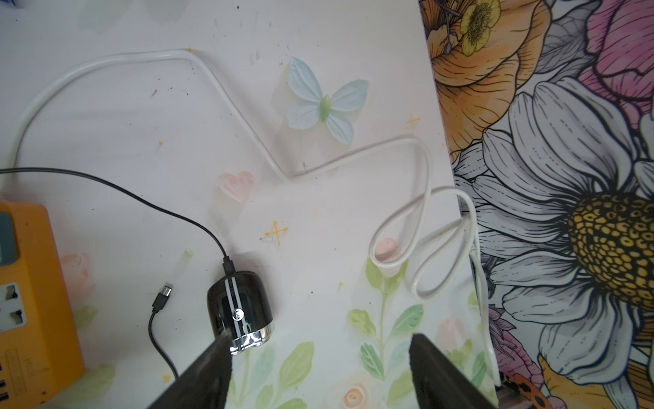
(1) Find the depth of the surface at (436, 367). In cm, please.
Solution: 7.3 cm.
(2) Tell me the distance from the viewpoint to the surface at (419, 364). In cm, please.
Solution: 8.5 cm.
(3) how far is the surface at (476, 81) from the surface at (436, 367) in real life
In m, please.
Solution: 0.369 m.
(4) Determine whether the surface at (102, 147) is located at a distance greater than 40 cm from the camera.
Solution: No.
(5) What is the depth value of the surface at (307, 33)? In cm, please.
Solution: 28.8 cm.
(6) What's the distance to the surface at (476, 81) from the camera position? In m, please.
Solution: 0.315 m.
